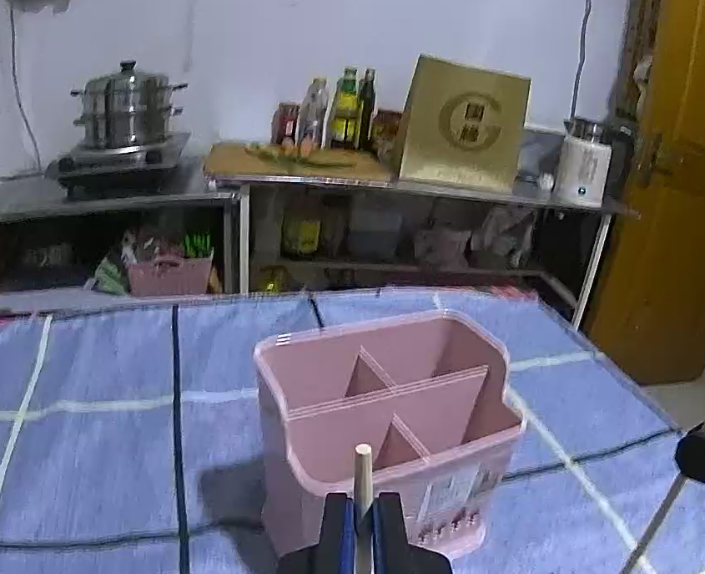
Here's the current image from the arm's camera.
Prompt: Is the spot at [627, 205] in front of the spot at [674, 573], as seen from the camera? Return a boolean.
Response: false

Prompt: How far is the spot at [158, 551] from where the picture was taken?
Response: 29.2 cm

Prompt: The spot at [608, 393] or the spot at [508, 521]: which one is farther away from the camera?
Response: the spot at [608, 393]

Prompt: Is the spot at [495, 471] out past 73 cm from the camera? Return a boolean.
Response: false

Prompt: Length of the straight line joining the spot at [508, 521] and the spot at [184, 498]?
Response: 24.6 cm

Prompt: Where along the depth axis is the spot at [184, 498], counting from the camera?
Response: 34.0 cm

